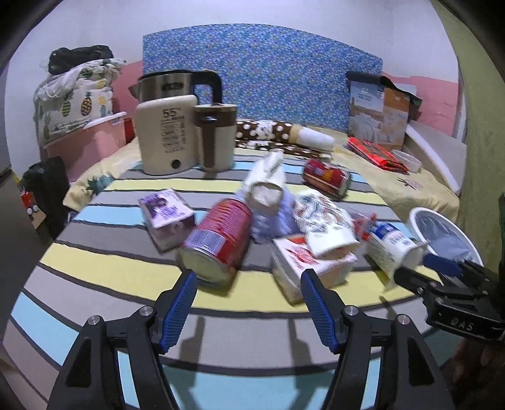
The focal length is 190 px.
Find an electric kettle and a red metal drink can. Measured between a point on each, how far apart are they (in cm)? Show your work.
Electric kettle: at (172, 83), depth: about 27.6 cm
Red metal drink can: at (213, 249), depth: about 14.7 cm
Offset across the image: about 30.4 cm
Depth offset = 27.6 - 14.7 = 12.9 cm
Distance = sqrt(offset across the image^2 + depth offset^2) = sqrt(30.4^2 + 12.9^2) = 33.0 cm
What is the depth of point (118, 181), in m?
0.339
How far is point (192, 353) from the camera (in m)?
0.116
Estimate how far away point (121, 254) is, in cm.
18.7
